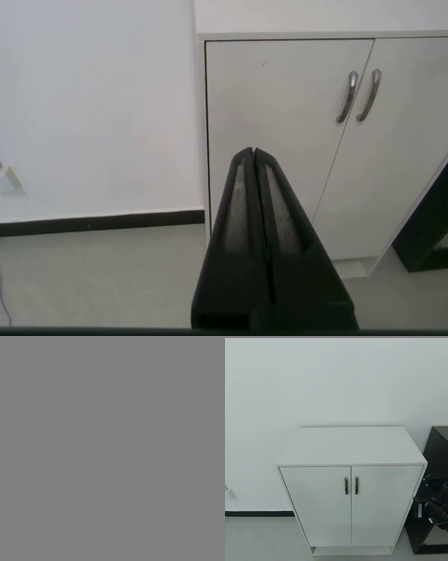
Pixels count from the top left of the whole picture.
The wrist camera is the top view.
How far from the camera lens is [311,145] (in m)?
0.518

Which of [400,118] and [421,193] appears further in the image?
[421,193]

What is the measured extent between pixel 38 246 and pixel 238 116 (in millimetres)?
840

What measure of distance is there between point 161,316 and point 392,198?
0.654m

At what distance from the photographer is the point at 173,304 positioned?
84.9cm

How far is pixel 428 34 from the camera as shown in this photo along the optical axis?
413 millimetres

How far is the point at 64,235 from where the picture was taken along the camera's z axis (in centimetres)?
97.7

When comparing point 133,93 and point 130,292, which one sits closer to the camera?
point 133,93

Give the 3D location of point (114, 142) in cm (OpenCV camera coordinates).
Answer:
(-27.7, -6.5, 77.8)

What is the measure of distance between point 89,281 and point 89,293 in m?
0.036

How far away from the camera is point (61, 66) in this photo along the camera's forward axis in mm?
634

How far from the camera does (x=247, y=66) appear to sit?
39.6 cm

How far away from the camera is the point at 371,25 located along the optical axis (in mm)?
408

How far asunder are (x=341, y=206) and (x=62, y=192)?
74.5cm

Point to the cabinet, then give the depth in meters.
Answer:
(286, 140), 0.498 meters

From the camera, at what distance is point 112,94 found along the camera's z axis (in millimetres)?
690

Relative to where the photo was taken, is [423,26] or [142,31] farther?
[142,31]

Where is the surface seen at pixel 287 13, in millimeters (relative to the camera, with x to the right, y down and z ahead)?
(87, -215, 426)
